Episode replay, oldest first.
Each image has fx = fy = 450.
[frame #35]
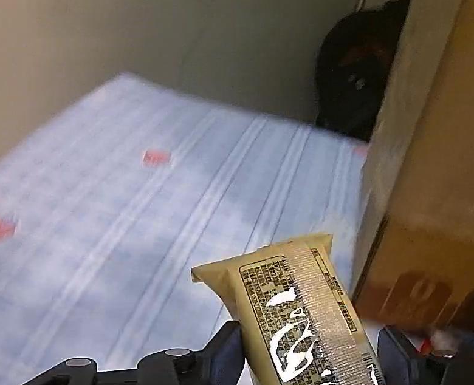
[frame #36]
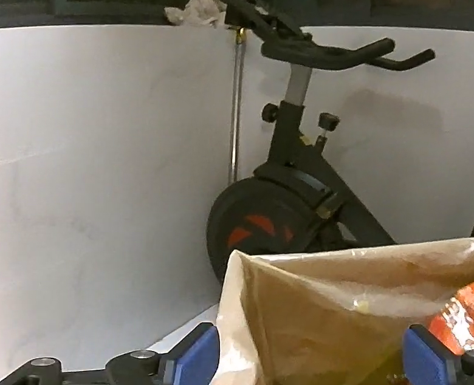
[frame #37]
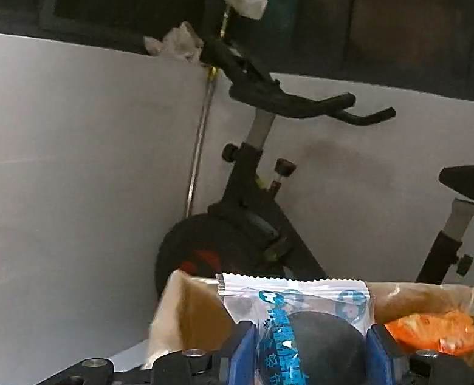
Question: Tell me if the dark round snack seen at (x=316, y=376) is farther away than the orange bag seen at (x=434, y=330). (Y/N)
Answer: N.

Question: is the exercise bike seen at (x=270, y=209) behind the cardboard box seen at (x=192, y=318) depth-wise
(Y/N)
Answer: Y.

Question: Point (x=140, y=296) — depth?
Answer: 1476mm.

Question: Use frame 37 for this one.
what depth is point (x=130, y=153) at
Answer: 1352mm.

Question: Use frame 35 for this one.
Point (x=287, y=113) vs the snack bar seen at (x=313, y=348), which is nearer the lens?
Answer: The snack bar seen at (x=313, y=348).

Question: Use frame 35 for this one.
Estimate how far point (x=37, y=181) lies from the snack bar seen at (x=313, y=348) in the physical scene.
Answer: 295mm.

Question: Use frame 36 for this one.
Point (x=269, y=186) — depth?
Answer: 1240mm.

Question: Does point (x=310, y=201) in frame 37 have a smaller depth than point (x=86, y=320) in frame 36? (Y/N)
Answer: N.

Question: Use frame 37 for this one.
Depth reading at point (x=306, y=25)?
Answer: 1589mm.

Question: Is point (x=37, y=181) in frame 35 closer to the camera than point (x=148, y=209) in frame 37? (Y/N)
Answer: Y.

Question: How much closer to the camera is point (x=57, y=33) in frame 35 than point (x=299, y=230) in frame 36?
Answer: 281mm.

